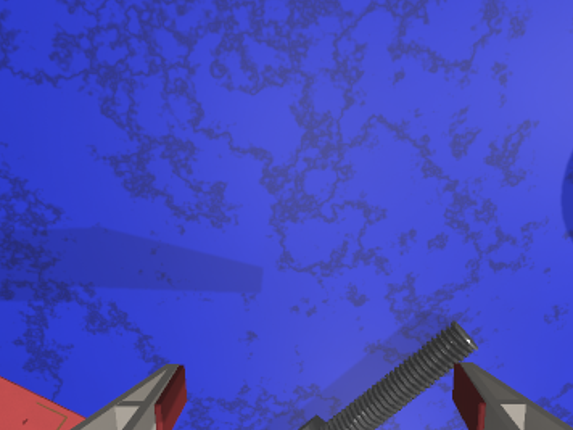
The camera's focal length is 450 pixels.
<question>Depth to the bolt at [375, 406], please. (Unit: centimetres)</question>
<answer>19.0 cm</answer>
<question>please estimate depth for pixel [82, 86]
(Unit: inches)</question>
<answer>6.6 in</answer>
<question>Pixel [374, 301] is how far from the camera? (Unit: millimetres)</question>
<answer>195 mm</answer>
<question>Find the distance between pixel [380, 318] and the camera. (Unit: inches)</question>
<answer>7.8 in</answer>
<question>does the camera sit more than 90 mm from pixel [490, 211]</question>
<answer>yes</answer>
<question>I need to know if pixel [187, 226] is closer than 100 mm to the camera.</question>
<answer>no</answer>
